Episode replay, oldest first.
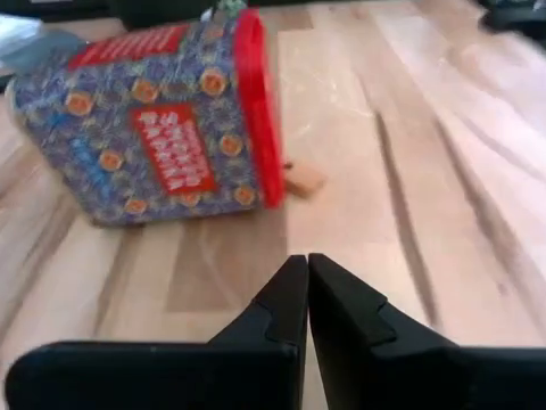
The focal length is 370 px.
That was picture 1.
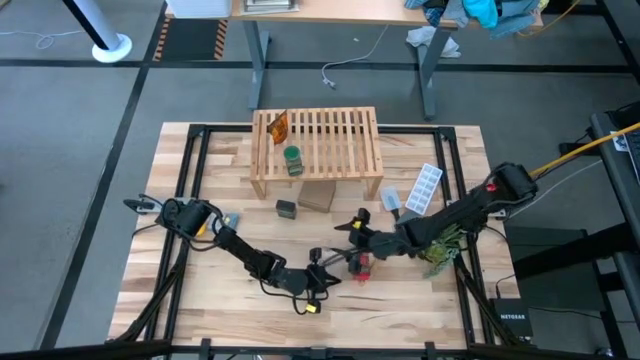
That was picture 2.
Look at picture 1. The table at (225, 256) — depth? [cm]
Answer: 15.1 cm.
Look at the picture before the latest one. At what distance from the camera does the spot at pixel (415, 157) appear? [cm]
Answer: 19.8 cm.
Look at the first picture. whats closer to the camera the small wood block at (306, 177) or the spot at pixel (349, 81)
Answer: The small wood block at (306, 177).
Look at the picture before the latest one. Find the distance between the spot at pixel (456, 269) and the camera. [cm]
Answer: 14.2 cm.
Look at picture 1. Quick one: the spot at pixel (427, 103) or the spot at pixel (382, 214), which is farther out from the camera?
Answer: The spot at pixel (427, 103).
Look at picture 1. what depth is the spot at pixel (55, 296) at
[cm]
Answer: 13.9 cm.
